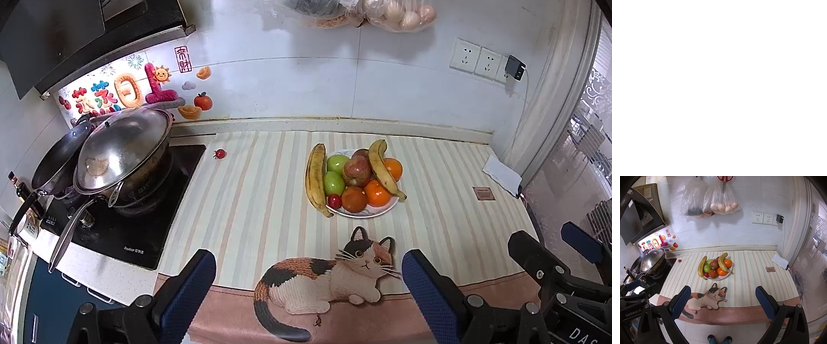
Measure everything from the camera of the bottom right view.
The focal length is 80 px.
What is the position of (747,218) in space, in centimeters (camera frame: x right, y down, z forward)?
(17.6, -32.7, 49.1)

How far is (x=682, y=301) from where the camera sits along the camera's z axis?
85 millimetres

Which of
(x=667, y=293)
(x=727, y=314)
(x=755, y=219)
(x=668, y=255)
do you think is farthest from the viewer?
(x=668, y=255)

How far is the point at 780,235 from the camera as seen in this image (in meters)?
0.544

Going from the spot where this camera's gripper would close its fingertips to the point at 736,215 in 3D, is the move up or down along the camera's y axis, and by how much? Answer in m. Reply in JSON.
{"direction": "up", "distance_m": 0.374}

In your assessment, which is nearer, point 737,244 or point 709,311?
point 709,311

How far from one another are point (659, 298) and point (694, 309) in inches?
12.30

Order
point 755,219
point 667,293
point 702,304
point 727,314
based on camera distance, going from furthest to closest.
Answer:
point 755,219 → point 667,293 → point 702,304 → point 727,314

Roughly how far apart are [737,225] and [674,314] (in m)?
0.609

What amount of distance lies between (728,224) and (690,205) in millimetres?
304

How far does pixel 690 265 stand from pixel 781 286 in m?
0.696

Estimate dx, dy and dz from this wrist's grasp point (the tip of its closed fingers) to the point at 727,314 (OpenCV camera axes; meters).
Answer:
(0.023, 0.212, 0.209)

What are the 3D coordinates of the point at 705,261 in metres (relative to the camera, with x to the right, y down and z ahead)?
(-0.120, -0.014, 0.544)

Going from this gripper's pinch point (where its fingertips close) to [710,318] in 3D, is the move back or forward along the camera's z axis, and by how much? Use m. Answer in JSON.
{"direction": "forward", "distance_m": 0.196}

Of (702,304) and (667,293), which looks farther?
(667,293)

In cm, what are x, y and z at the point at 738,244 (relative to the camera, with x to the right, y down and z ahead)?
(13.2, -16.6, 66.3)

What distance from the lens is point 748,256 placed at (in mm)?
626

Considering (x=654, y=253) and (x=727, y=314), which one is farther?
(x=654, y=253)

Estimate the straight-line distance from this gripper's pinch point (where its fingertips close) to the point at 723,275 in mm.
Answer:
358

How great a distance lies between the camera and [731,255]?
2.152 ft

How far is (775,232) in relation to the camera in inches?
21.14

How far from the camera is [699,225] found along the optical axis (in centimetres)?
54.8

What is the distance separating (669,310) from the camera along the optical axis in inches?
2.39

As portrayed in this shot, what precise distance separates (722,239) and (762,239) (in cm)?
35.0

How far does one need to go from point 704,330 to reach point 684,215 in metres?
1.299

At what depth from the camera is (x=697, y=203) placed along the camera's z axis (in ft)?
1.114

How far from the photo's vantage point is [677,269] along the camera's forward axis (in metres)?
0.593
